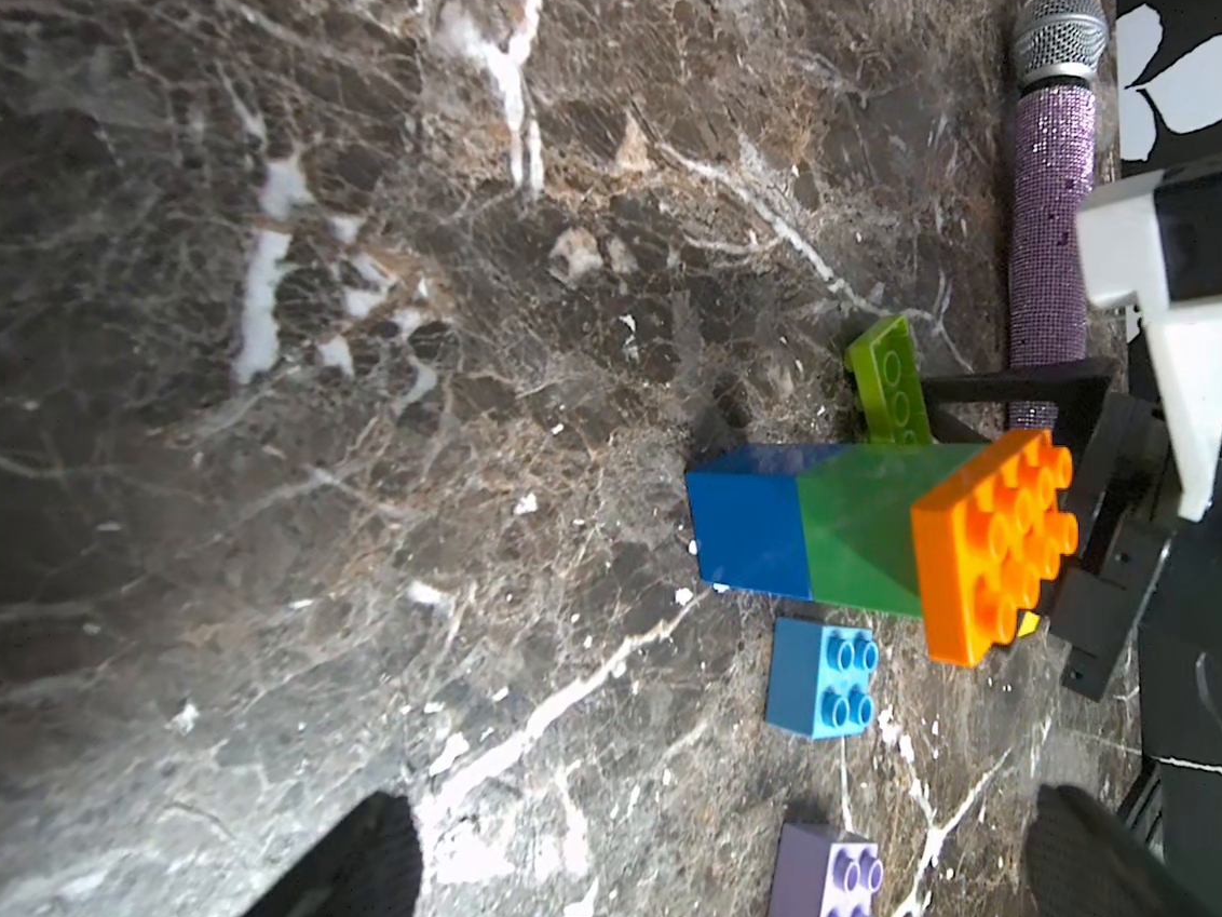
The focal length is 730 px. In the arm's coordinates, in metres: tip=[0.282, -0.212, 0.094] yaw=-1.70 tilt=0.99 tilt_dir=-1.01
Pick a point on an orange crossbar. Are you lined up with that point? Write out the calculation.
Orange crossbar: pixel (996, 550)
Going straight down, the gripper lands at: (408, 701)
Error right in the image: about 0.082 m
Error up in the image: about 0.028 m
Image right, in the arm's axes = (cos(yaw), sin(yaw)) = (cos(-1.70), sin(-1.70)) = (-0.129, -0.992)
Image up, in the arm's axes = (-sin(yaw), cos(yaw)) = (0.992, -0.129)
Move = error right * image right + error up * image up = 0.082 * (-0.129, -0.992) + 0.028 * (0.992, -0.129) = (0.017, -0.085) m
Target = tip + move = (0.282, -0.212) + (0.017, -0.085) = (0.299, -0.297) m
Distance to move = sqrt(0.017^2 + (-0.085)^2) = 0.087 m
Lined up (within 0.02 m)? 0.087 >= 0.02, so no
